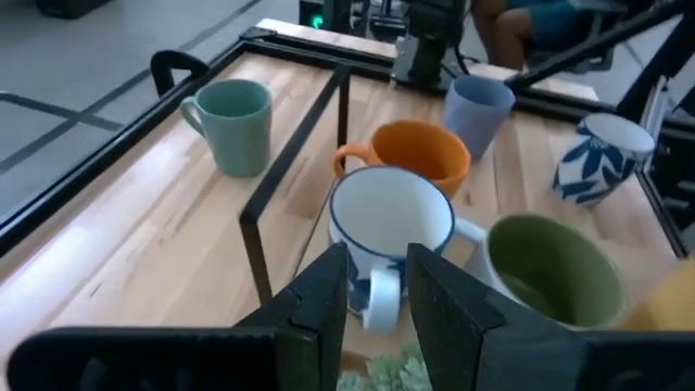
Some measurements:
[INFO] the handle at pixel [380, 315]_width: 1.7 cm
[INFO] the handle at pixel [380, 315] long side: 3.7 cm
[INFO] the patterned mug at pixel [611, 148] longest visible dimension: 12.1 cm
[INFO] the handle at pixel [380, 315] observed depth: 20.4 cm
